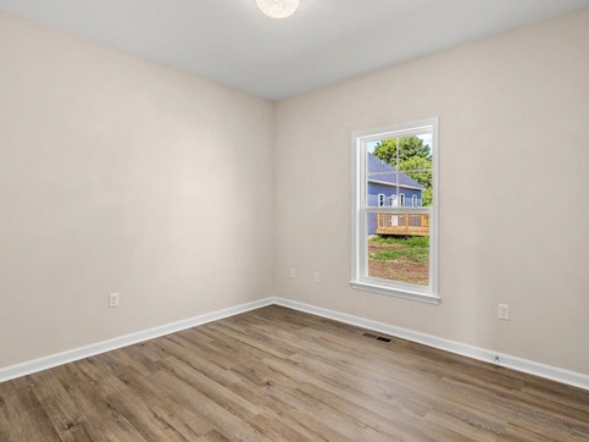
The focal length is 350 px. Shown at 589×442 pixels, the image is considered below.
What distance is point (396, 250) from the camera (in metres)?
3.61

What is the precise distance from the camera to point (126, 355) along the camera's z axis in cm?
310

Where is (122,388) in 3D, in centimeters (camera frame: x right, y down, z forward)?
(-118, 116, 254)

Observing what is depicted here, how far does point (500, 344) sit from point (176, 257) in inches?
121

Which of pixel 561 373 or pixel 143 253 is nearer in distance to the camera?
pixel 561 373

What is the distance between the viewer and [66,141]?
2.97 m

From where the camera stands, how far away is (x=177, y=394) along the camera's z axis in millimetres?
2434

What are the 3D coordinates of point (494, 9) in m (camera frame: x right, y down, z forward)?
(1.41, -1.49, 2.38)

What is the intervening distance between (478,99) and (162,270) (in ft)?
10.8

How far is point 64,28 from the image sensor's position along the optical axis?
2.89 meters

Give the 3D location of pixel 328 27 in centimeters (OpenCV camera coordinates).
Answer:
(27, -151, 273)

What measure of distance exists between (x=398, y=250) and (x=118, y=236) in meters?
2.68

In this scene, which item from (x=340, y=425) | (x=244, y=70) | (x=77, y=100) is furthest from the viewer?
(x=244, y=70)

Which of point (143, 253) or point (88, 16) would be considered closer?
point (88, 16)

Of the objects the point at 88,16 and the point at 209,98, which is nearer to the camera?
the point at 88,16

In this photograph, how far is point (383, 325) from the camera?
3.50 meters

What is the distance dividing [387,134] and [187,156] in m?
2.09

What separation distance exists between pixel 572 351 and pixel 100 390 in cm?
330

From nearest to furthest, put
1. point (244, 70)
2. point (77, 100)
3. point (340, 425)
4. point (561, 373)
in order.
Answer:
1. point (340, 425)
2. point (561, 373)
3. point (77, 100)
4. point (244, 70)

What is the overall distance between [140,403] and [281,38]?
9.47 ft

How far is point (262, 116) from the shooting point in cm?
451

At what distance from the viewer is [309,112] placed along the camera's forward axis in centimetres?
420

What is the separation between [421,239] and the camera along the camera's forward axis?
336cm
